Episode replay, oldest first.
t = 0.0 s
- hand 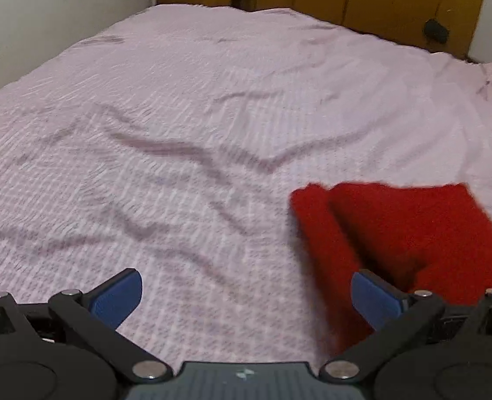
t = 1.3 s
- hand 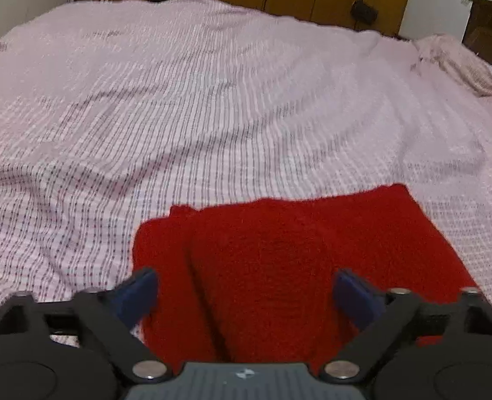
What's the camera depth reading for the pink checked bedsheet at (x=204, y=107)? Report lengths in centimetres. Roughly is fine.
About 45 cm
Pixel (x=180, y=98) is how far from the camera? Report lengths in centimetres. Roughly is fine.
About 46 cm
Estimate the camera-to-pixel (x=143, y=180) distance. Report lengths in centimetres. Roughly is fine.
About 31 cm
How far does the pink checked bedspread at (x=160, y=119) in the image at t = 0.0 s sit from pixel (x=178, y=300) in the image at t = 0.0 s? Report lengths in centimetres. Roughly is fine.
About 29 cm
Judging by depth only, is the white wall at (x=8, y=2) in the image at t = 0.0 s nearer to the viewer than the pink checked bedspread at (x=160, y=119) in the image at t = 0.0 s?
Nope
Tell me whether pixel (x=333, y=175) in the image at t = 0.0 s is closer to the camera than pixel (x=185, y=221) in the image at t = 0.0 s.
Nope
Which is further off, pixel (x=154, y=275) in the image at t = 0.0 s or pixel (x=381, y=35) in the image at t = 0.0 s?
Pixel (x=381, y=35) in the image at t = 0.0 s
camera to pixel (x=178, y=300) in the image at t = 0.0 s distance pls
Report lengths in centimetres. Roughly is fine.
About 27 cm
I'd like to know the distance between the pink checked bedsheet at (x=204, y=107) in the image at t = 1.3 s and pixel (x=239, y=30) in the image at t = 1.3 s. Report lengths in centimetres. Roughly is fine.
About 55 cm
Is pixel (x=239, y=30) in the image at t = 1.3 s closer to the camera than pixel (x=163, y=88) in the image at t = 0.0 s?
Nope
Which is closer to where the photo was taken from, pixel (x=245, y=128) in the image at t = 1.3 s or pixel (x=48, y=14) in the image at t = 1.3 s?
Pixel (x=245, y=128) in the image at t = 1.3 s
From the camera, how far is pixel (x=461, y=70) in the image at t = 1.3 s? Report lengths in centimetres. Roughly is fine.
About 98 cm
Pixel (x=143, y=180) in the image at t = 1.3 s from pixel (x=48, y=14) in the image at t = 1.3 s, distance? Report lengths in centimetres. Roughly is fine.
About 111 cm
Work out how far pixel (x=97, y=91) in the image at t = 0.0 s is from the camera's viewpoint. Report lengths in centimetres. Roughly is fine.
About 54 cm
